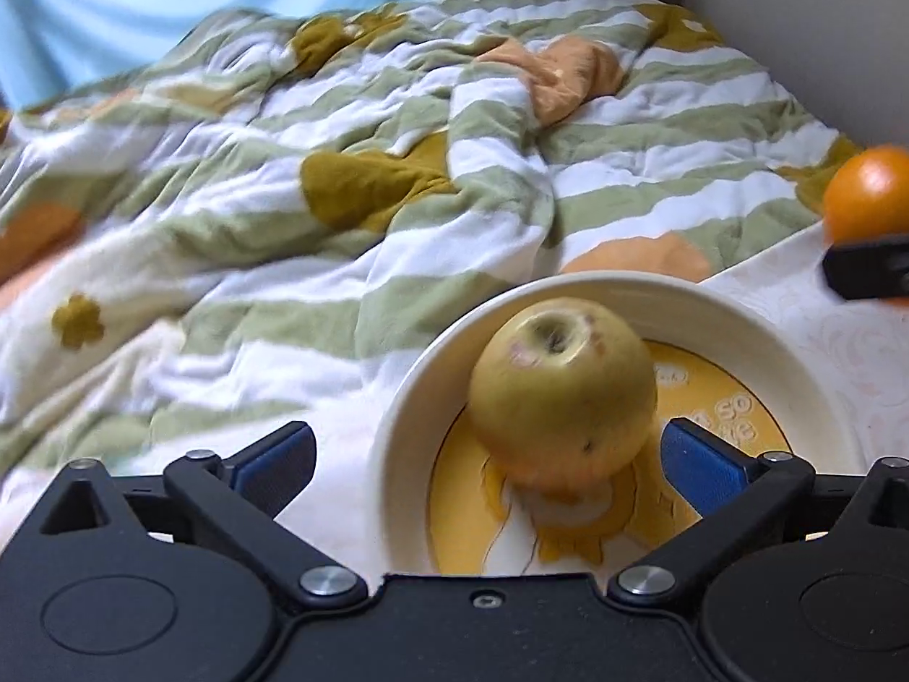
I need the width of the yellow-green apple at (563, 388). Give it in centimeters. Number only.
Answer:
7.0
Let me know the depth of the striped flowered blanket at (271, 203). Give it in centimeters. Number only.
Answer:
54.4
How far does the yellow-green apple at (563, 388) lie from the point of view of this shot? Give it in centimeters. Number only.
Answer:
17.4
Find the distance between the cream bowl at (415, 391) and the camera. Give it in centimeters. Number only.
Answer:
20.5
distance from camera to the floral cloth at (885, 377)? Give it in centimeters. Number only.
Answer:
23.8
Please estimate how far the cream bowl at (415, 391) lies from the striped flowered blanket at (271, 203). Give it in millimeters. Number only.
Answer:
421
